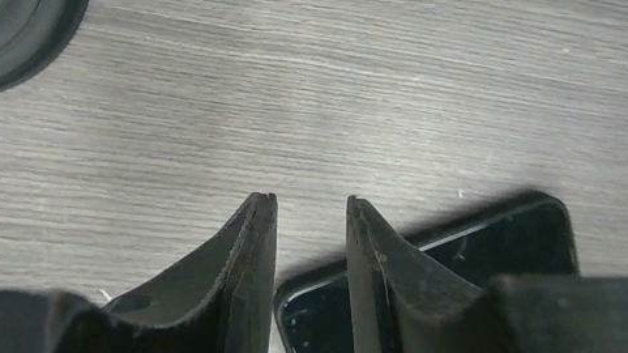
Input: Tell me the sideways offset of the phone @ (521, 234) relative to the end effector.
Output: 4.0 inches to the right.
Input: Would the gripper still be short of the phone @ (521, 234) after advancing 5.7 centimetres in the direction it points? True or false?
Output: False.
